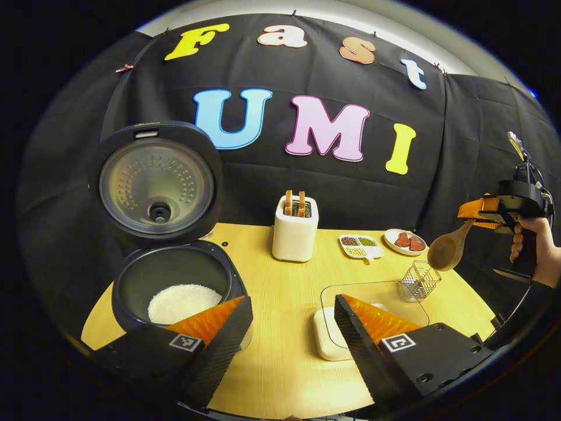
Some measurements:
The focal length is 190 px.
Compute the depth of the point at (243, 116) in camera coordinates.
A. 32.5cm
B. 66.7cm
B.
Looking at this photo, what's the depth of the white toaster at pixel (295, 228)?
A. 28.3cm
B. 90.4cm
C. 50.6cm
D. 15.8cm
C.
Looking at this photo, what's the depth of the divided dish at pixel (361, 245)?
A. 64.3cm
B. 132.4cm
A.
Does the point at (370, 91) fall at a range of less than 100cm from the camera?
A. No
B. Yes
B.
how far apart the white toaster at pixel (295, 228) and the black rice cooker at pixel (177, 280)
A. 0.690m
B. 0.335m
B.
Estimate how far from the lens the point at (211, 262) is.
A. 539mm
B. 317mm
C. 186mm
B.
